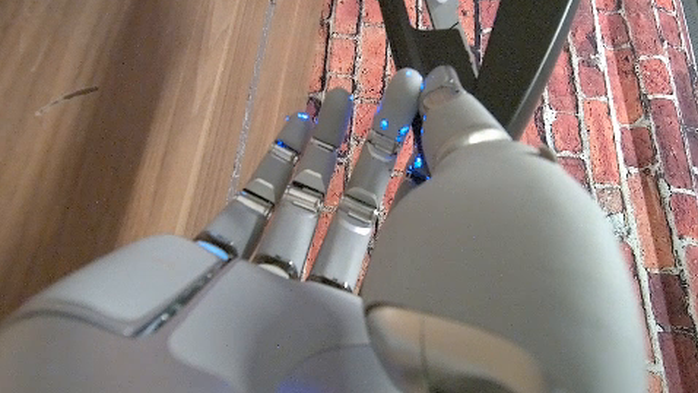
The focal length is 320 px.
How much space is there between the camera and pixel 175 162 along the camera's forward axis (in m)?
0.255

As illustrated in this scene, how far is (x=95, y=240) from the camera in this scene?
0.184m

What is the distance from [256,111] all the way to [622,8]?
881mm

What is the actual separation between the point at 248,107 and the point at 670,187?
0.768 metres

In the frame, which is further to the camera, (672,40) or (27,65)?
(672,40)

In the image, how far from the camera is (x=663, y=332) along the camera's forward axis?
1.764 ft

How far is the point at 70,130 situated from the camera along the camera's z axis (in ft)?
0.542

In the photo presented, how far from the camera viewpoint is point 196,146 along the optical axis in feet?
0.929

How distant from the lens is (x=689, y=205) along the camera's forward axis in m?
0.593

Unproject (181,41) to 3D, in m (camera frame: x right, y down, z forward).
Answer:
(-0.126, -0.108, 0.252)

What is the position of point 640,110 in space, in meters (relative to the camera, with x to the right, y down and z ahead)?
(0.608, -0.165, 0.666)

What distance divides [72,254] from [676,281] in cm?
82.9

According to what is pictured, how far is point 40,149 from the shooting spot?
0.495 ft

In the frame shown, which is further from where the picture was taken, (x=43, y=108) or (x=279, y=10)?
(x=279, y=10)

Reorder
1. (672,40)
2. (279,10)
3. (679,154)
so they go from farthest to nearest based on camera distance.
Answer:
(672,40), (679,154), (279,10)

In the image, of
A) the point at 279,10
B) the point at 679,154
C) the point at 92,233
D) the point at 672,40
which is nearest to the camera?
the point at 92,233

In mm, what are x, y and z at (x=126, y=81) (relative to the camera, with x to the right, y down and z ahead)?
(-134, -64, 200)

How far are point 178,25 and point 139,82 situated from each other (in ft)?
0.206

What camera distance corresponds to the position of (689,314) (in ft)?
1.767

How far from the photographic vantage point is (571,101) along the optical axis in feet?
2.232

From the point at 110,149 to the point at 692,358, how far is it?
0.827m

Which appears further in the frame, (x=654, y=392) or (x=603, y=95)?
(x=603, y=95)

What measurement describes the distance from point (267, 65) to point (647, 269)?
0.721 meters
